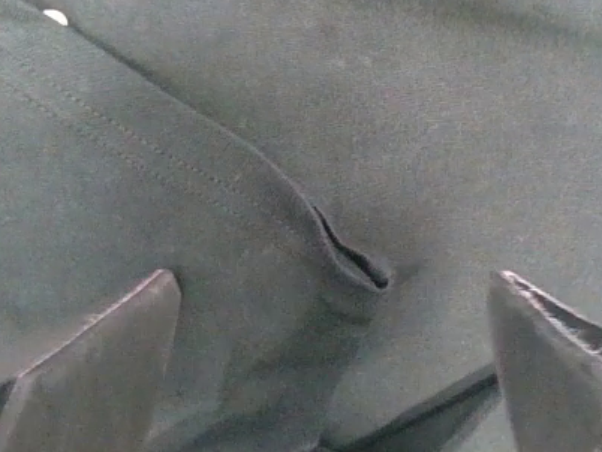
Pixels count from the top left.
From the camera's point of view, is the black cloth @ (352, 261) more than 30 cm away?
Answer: No.
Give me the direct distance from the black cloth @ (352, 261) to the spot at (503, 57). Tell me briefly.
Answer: Roughly 7.3 cm.
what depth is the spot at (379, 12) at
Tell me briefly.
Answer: Looks like 15.2 cm.
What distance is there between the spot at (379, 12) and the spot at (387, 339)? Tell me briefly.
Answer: My estimate is 9.6 cm.
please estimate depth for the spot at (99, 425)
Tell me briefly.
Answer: 11.2 cm, roughly.
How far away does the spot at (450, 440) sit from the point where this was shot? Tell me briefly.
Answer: Approximately 18.9 cm.
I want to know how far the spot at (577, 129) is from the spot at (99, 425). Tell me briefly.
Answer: Close to 14.9 cm.
